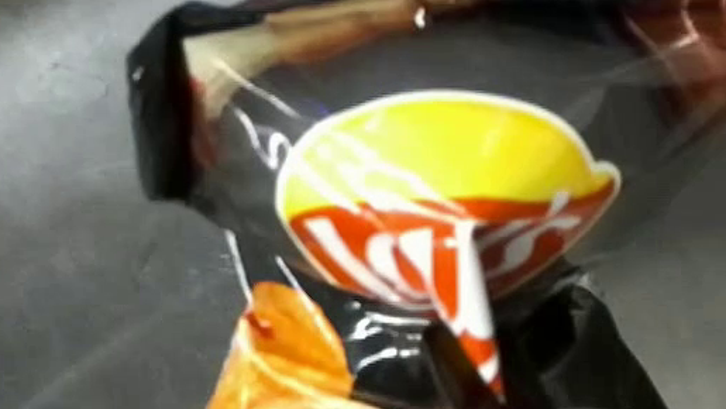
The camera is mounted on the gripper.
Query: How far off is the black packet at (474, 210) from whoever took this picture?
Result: 14.6 cm.
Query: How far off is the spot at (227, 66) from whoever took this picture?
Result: 15.3 cm.
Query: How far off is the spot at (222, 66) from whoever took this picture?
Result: 15.3 cm.
